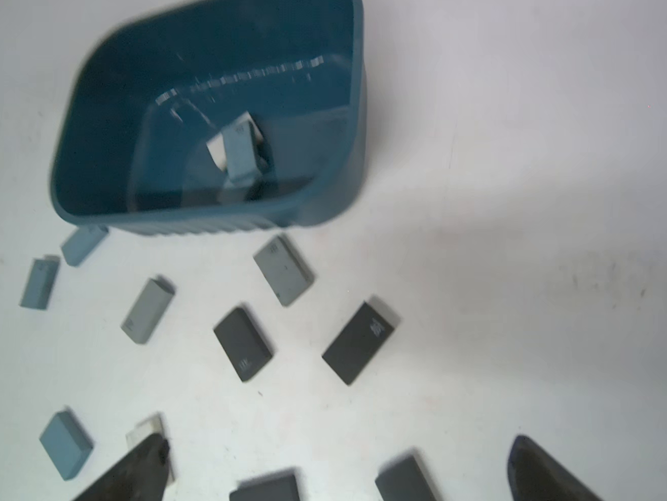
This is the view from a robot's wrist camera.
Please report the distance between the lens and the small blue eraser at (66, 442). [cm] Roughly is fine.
about 27 cm
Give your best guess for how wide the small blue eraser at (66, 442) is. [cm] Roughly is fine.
about 3 cm
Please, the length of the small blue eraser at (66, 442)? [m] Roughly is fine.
about 0.05 m
